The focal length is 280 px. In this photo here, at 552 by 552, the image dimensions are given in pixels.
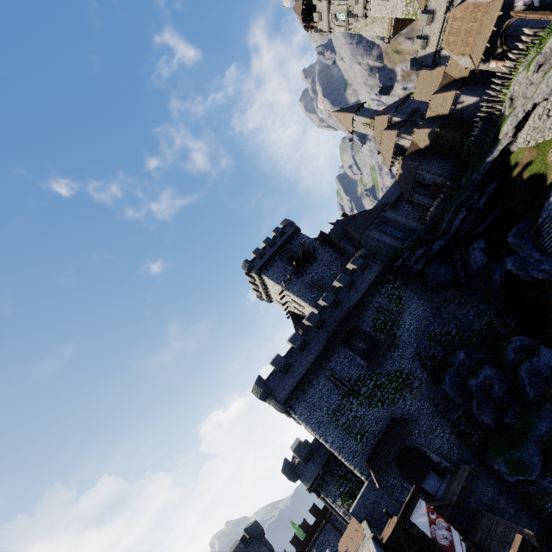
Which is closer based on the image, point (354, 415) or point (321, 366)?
point (354, 415)

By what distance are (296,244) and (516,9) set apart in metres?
33.3

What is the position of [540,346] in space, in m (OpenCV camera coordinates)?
(20.68, 5.50, 21.59)

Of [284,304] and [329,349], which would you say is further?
[284,304]

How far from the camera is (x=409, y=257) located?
32.0m

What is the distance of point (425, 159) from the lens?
36.7 m

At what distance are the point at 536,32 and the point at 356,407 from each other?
3618cm

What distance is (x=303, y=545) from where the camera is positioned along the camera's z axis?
110 feet

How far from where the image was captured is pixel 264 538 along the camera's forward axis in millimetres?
32750

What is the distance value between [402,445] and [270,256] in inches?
1139

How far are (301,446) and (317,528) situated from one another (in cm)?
1481

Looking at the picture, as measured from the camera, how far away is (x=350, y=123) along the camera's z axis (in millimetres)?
52312

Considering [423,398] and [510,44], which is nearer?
[423,398]

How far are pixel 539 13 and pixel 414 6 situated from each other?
29.8 meters

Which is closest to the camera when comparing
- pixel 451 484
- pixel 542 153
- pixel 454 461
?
pixel 451 484

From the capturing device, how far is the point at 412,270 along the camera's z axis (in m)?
31.6

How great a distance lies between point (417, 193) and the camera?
39.9 meters

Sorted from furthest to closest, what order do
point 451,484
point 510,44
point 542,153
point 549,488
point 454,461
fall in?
point 510,44 → point 542,153 → point 454,461 → point 451,484 → point 549,488

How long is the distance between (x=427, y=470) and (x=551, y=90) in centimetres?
3504

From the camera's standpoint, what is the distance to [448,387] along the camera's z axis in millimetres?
23719

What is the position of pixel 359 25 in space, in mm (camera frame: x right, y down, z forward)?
(16473, -49589, 54625)

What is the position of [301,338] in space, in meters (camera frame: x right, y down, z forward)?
(2.72, 6.69, 29.53)

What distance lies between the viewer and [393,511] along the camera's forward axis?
71.8 feet
